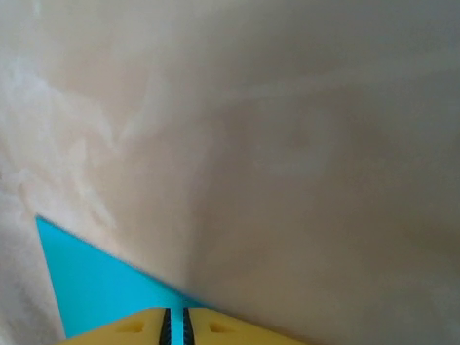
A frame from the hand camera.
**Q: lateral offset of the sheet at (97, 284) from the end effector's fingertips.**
Left 2.6 centimetres.

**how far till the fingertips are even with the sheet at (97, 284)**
3.2 centimetres.

